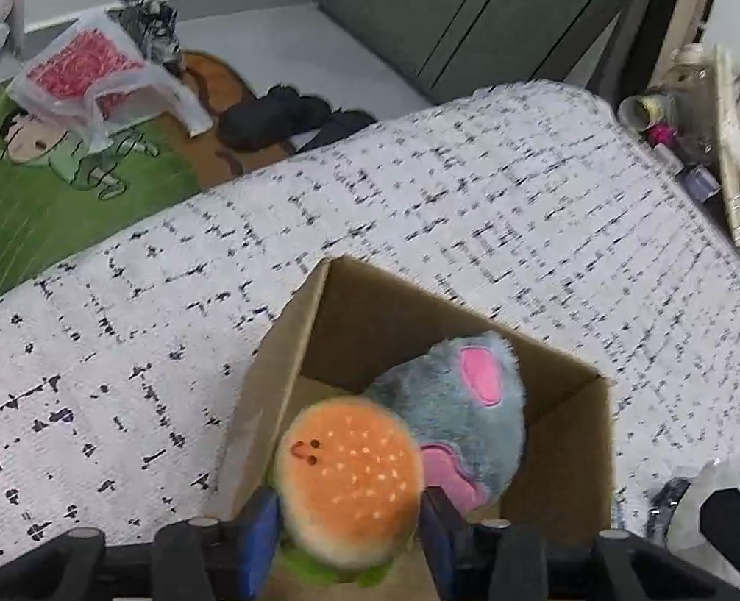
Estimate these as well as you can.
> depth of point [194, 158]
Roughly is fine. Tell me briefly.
0.95 m, roughly.
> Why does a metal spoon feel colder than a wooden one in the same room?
Metal conducts heat away from your hand faster than wood does, so it feels colder even at the same temperature.
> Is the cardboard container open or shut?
Open at the top
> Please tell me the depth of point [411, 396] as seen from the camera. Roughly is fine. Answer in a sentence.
Its depth is about 0.22 m.
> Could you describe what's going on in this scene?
A gripper is holding a round, orange burger-like toy over a cardboard box that has a fuzzy grey and pink toy inside. The box sits on a white surface with a dark broken-line pattern. Beyond it are a green and brown mat with a cartoon figure, a plastic bag with red print and some dark items on the floor.
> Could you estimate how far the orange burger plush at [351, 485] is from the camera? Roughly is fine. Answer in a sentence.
That's 0.13 m.
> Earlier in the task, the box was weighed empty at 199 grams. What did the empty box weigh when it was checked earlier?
The empty box weighed 199 grams.
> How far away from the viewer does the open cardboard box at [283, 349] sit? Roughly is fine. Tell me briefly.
Close to 0.21 m.
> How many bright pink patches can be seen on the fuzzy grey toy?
Two
